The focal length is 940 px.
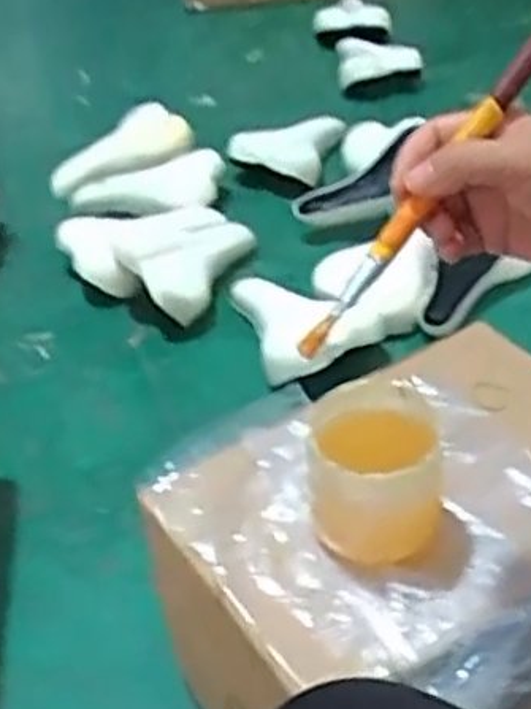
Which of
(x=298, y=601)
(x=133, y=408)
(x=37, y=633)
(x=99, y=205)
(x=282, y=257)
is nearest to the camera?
(x=298, y=601)

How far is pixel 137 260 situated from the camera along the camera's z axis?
4.232 feet

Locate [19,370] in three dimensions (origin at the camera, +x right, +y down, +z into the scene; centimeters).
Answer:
(-32.7, 2.1, 123.8)

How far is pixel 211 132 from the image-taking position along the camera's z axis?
1997 mm

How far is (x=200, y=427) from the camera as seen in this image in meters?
1.166

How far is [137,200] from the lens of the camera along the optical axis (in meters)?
1.538

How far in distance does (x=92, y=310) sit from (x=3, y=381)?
0.191m

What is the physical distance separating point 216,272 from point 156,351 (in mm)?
200

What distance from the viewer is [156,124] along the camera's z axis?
66.42 inches

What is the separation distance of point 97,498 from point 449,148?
714 mm

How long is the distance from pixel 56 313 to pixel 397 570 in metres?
0.827

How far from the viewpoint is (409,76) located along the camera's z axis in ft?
6.334

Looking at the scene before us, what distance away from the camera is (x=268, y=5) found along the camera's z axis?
2.317 meters

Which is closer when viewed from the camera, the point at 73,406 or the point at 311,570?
the point at 311,570

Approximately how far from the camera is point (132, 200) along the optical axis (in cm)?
153.9

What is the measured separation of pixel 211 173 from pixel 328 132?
0.264 metres

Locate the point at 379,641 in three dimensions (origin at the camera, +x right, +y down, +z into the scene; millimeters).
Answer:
(73, 185, 609)

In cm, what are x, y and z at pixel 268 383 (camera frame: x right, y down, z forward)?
(0.4, 3.5, 116.4)

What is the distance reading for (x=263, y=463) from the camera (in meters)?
0.739

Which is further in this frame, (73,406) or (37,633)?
(73,406)

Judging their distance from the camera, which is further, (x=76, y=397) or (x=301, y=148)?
(x=301, y=148)

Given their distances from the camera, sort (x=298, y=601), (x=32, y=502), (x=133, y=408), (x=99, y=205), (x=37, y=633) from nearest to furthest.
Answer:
(x=298, y=601)
(x=37, y=633)
(x=32, y=502)
(x=133, y=408)
(x=99, y=205)

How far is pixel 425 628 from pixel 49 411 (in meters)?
0.694
